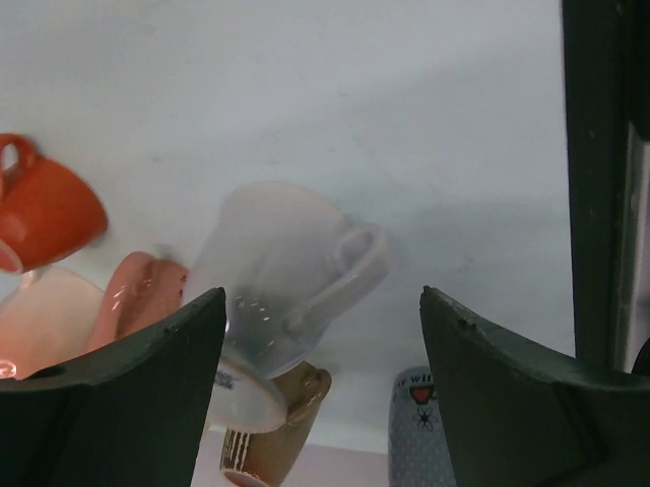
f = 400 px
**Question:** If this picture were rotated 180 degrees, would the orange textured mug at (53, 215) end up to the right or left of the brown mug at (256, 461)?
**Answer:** right

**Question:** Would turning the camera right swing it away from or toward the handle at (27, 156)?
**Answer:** away from

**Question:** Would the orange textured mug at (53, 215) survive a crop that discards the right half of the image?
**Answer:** yes

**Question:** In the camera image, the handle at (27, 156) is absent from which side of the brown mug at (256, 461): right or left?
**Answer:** right

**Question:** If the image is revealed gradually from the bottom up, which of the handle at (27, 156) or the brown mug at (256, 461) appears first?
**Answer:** the brown mug

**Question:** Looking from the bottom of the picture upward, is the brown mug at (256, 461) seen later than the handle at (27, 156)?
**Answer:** no

